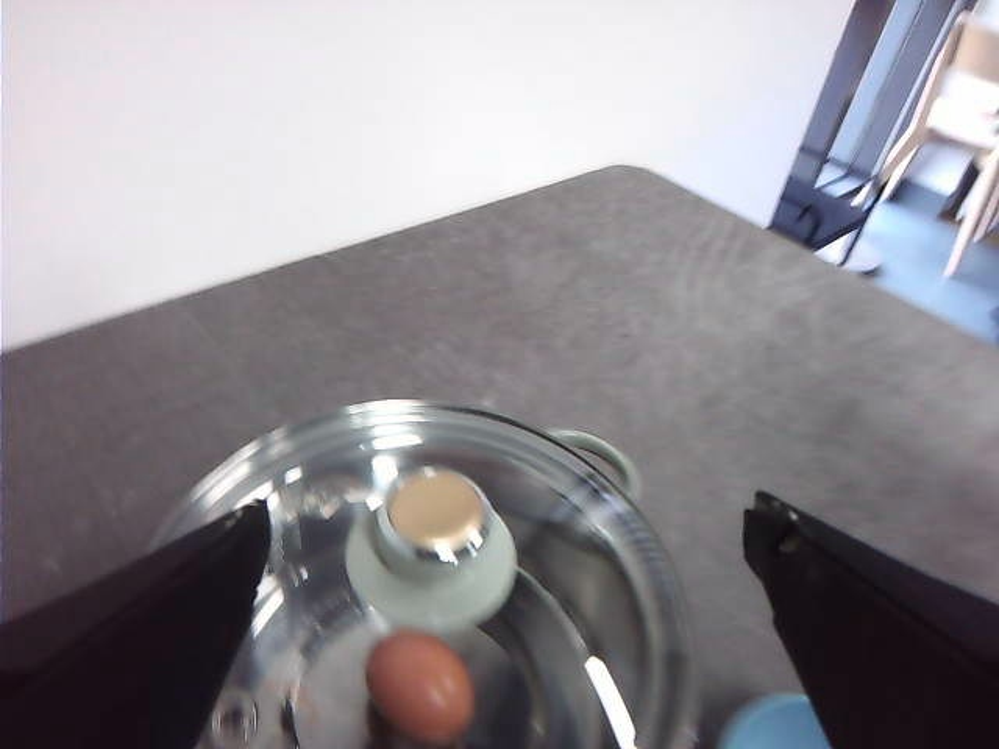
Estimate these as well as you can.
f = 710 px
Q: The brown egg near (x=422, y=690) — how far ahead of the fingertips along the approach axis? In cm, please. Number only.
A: 15.3
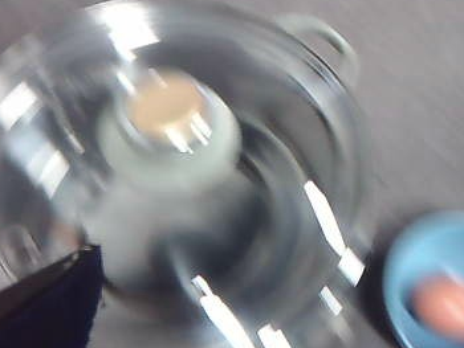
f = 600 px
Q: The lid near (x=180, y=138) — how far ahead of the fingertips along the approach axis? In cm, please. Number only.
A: 17.1
